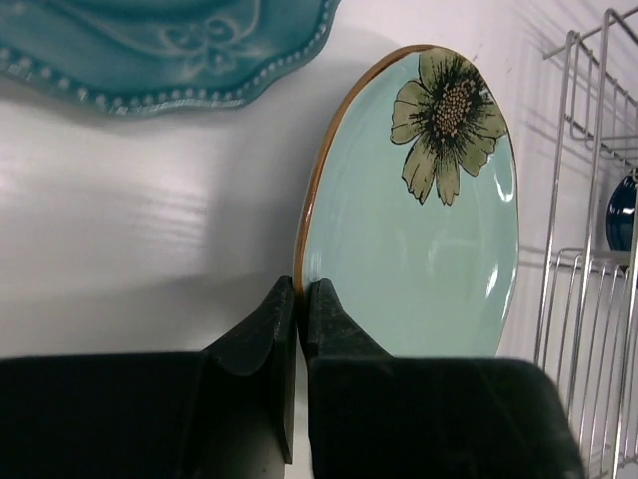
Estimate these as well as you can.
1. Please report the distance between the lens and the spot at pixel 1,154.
12 cm
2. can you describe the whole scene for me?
a black gripper is holding a pale mint plate with a brown rim and a flower print, tilted up over a white surface. part of a teal dish with a beaded edge shows at the top left. a metal wire rack is on the right, with something dark blue and shiny in it.
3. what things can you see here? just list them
gripper, flowered plate, teal dish, wire rack, dark blue item
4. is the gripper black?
yes, it's black
